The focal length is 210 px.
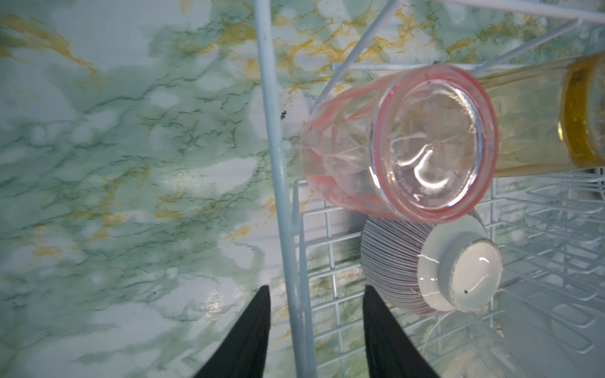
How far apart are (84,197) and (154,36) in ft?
0.372

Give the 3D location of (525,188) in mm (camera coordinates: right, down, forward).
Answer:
(281, 18, 286)

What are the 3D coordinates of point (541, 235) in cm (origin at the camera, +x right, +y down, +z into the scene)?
(32.6, 8.4, 30.7)

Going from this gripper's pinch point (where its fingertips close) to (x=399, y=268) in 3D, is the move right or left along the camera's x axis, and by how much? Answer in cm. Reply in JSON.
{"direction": "right", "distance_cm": 6.3}

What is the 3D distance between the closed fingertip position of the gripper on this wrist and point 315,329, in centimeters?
14.5

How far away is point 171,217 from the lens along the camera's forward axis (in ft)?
0.527

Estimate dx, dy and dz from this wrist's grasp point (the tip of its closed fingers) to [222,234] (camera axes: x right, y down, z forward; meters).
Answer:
(-0.076, -0.005, 0.079)

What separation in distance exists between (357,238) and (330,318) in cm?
7.9

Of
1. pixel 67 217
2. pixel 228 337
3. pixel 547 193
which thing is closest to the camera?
pixel 228 337

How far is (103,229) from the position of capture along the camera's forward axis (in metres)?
0.149

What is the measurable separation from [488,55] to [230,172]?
0.998ft

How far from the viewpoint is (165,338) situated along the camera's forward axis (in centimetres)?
16.7

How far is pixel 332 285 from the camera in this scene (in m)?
0.208

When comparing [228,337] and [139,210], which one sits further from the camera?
[139,210]

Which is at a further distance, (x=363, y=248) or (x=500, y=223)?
(x=500, y=223)

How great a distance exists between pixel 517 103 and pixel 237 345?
184mm

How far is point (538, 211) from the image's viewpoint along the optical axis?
0.981 feet

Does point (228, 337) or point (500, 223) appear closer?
point (228, 337)

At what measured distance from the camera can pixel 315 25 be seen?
18.1 centimetres

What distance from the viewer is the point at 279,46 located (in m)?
0.173

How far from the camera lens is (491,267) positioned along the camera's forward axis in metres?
0.150

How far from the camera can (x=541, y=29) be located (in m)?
0.268

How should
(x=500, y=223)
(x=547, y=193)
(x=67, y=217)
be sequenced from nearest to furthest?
1. (x=67, y=217)
2. (x=500, y=223)
3. (x=547, y=193)

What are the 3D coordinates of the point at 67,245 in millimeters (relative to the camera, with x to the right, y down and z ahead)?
(-168, 45, 143)

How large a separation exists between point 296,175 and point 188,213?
9.0cm

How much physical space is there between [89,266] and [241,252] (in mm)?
101

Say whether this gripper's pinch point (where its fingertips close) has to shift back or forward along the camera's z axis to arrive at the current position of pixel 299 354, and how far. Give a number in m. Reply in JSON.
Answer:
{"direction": "back", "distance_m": 0.018}
